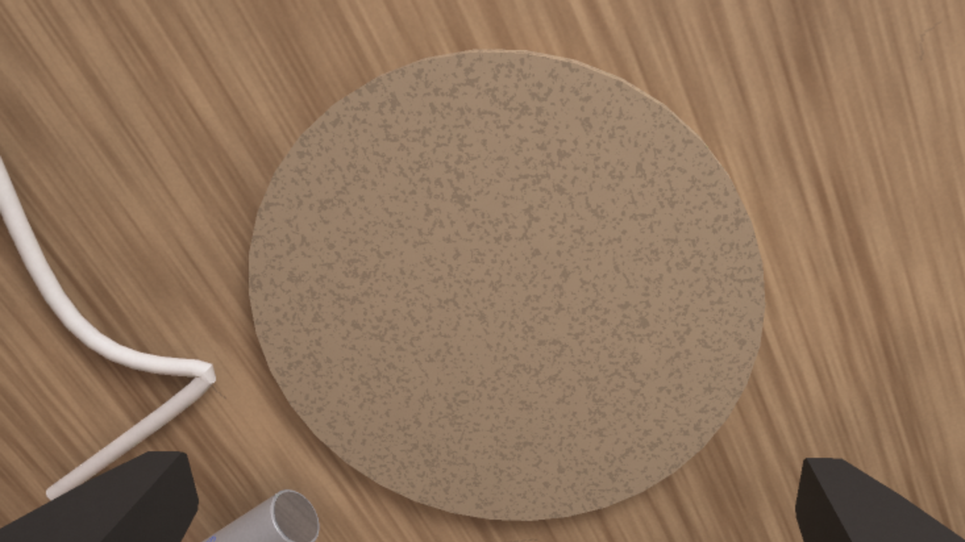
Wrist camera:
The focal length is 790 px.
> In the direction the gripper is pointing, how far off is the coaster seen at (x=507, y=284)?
5.4 cm.
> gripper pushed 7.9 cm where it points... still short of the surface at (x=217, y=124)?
No.
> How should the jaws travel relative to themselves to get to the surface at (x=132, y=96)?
7.2 cm left, then 4.1 cm up, then 6.1 cm forward.
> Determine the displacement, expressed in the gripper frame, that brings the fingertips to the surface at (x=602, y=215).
1.7 cm right, then 2.0 cm up, then 5.4 cm forward.
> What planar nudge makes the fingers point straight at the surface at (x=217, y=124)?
5.6 cm left, then 3.6 cm up.
